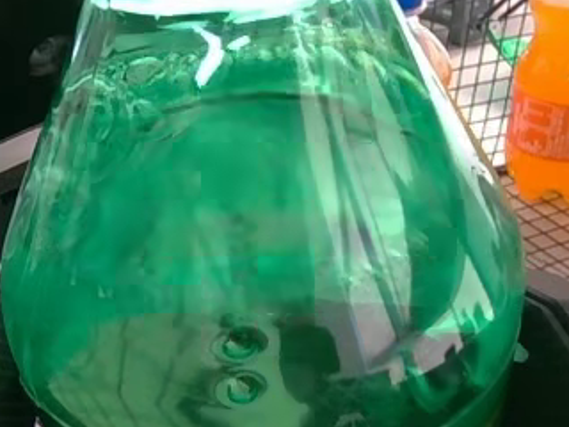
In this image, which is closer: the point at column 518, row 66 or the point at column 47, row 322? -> The point at column 47, row 322
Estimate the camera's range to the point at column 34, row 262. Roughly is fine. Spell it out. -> Seven centimetres
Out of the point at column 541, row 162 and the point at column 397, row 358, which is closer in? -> The point at column 397, row 358
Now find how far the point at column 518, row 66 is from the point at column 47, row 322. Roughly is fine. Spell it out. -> Thirty-nine centimetres
